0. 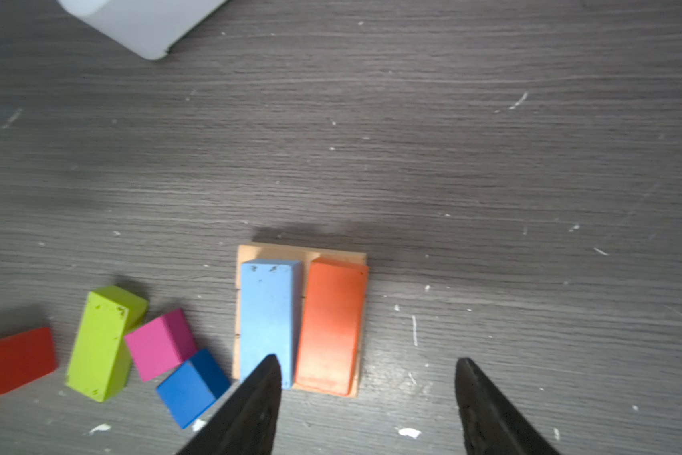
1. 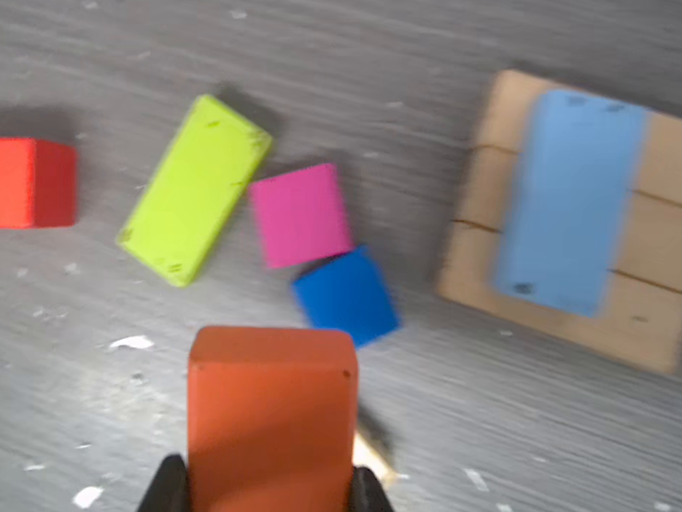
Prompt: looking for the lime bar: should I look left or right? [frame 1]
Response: Left

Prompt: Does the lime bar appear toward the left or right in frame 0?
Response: Left

